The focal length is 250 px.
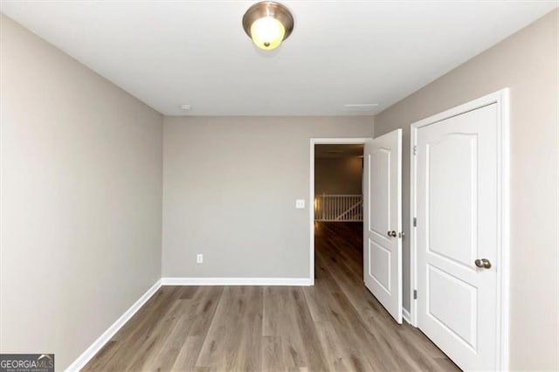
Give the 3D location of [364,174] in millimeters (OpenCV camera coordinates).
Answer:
(1196, -166, 3488)

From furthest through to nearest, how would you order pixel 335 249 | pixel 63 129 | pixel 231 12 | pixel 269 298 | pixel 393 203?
pixel 335 249 > pixel 269 298 > pixel 393 203 > pixel 63 129 > pixel 231 12

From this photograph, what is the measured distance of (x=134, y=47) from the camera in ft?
5.57

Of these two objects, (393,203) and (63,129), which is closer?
(63,129)

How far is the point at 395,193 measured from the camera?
2617mm

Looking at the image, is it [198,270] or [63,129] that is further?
[198,270]

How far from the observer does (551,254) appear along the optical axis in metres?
1.36

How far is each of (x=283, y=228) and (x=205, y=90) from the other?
205 cm

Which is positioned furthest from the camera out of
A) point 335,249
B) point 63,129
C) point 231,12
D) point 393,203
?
point 335,249

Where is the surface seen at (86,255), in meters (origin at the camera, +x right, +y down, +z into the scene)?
(-1.58, 0.57, 2.03)

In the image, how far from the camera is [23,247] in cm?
150

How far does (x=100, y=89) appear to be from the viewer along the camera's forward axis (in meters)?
2.17

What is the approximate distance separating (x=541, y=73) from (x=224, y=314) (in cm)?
320

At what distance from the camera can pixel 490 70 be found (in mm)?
1718

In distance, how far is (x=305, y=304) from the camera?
2.98 metres

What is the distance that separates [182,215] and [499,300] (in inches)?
135

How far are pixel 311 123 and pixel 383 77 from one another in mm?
1425

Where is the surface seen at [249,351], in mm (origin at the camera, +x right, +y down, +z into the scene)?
(-258, 1416, 2125)

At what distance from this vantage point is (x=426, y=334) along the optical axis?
2342mm

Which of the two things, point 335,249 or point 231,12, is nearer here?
point 231,12

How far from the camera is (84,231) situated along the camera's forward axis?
2010 millimetres

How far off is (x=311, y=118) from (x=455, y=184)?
206 centimetres

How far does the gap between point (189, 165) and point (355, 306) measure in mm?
2826
